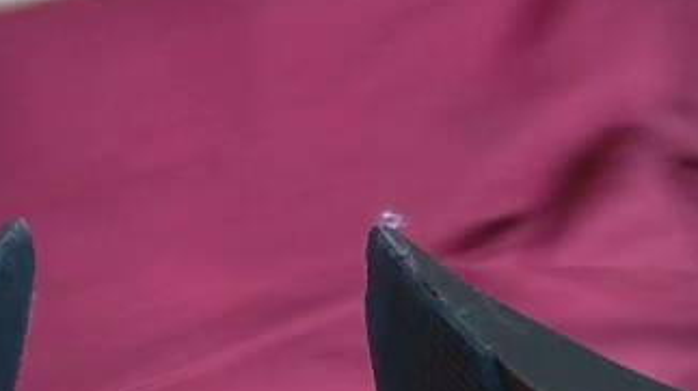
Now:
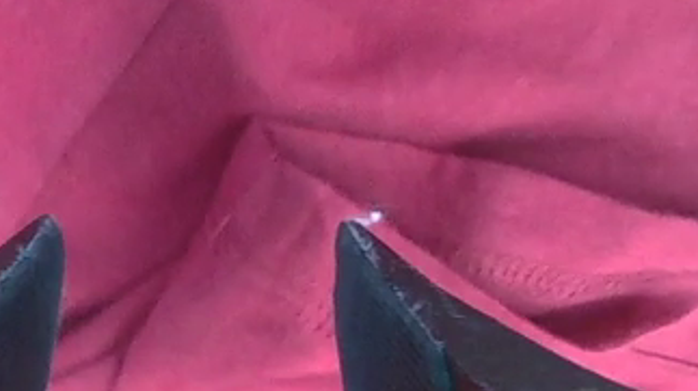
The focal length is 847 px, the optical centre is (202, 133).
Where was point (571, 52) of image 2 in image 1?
out of view
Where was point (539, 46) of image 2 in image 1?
out of view
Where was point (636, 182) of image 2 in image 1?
out of view
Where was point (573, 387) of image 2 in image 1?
on the gripper
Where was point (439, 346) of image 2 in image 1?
on the gripper
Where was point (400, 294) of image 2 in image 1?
on the gripper
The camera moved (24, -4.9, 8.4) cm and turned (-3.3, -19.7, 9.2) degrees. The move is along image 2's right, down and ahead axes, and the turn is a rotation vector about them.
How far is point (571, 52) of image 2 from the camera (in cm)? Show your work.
Match in image 1: out of view, so can't triangulate
Depth ≈ 17.6 cm
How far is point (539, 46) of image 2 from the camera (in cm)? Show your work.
Match in image 1: out of view, so can't triangulate
Depth ≈ 17.4 cm
